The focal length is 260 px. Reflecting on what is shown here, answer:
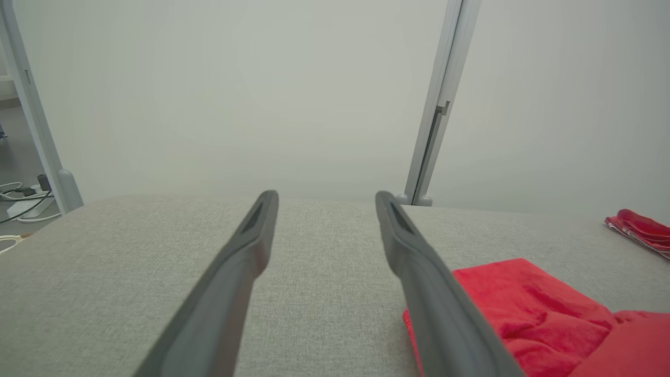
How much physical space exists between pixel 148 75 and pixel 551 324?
807mm

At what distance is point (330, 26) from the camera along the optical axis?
55.1cm

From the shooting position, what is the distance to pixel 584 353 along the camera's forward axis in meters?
0.167

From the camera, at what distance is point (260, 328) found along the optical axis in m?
0.209

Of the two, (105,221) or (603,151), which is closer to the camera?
(105,221)

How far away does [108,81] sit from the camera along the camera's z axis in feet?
1.948

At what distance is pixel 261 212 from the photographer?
0.090m

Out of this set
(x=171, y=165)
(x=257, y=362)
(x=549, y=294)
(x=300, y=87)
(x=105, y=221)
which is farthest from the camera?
(x=171, y=165)

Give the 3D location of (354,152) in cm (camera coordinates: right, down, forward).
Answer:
(4.7, -7.4, 67.5)

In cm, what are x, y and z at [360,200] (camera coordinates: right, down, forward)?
(7.0, 5.8, 73.9)

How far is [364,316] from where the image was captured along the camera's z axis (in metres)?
0.224

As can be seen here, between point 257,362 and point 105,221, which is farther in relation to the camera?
point 105,221

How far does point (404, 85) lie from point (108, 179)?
842mm

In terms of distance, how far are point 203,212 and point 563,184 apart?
911 mm

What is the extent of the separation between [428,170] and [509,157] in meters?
0.214

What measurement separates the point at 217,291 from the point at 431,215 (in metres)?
0.386

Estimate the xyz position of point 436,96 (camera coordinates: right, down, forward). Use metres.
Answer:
(0.243, -0.203, 0.618)

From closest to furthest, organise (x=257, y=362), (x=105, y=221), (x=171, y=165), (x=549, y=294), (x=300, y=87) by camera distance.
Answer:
(x=257, y=362) → (x=549, y=294) → (x=105, y=221) → (x=300, y=87) → (x=171, y=165)

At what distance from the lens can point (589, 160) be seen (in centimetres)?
68.8

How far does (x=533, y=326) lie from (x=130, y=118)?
0.846 m

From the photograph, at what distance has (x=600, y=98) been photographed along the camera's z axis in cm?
61.7

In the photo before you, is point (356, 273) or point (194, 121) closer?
point (356, 273)

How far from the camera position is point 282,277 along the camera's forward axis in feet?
0.848
